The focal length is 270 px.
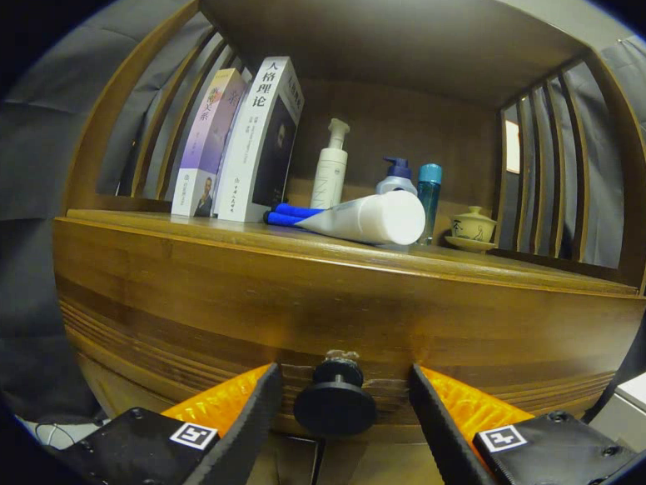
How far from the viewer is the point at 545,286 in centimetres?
11.7

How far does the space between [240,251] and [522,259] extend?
15.71 inches

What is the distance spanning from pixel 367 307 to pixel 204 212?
0.866 ft

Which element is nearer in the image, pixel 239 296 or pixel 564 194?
pixel 239 296

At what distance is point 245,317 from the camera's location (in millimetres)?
138

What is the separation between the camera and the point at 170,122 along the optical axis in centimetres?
28.9

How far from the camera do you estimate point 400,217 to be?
15.5 cm

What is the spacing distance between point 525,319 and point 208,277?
18.1cm

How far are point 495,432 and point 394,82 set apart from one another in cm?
61.6

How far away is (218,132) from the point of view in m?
0.30

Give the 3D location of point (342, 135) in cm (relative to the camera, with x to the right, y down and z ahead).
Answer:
(2.6, -19.1, 39.3)

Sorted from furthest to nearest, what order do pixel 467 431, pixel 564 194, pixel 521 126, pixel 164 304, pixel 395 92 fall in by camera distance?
pixel 395 92
pixel 521 126
pixel 564 194
pixel 164 304
pixel 467 431

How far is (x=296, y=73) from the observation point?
471mm

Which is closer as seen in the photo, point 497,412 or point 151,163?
point 497,412

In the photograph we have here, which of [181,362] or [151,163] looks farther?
[151,163]

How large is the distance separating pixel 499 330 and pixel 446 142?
0.47 meters

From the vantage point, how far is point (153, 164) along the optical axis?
285mm

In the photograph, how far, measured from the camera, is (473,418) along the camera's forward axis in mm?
71

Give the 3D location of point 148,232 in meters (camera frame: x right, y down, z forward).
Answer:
(-0.108, -0.009, 0.145)

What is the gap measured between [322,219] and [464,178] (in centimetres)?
37.9

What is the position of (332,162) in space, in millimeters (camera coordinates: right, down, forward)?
(12, -135, 384)

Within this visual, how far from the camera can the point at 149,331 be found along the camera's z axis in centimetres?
14.7

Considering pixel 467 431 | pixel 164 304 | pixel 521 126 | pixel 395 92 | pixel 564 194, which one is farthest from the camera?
pixel 395 92
